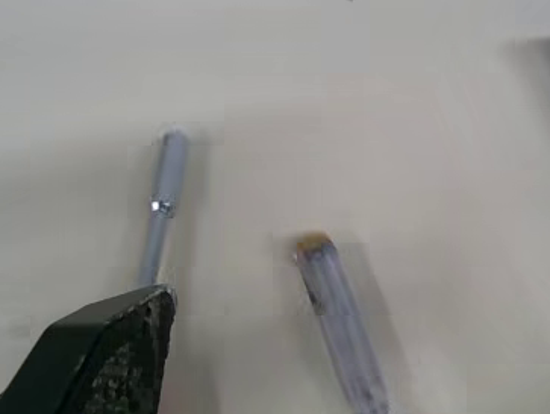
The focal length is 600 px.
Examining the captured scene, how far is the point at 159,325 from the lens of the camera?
0.320ft

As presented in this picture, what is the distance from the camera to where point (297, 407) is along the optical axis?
149 mm

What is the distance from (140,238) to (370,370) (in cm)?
7.4

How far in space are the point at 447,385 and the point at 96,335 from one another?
0.111 metres

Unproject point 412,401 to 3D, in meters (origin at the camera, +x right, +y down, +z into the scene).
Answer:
(0.036, 0.051, 0.152)

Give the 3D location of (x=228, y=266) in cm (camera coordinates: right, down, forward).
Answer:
(-1.3, 1.7, 17.2)

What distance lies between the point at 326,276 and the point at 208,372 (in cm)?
4.3

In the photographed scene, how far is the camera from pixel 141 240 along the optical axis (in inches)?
6.80

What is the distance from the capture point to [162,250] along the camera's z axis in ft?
0.564

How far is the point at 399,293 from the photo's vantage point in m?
0.171

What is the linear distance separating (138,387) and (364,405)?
83mm

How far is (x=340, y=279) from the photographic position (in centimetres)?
17.2

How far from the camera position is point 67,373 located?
0.217ft

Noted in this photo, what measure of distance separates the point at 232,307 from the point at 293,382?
0.088 feet

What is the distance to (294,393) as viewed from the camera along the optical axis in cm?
15.1

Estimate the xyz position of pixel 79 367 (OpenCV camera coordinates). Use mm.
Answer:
(-22, 18, 67)

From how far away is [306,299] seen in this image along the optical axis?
170 millimetres

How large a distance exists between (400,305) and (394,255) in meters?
0.017
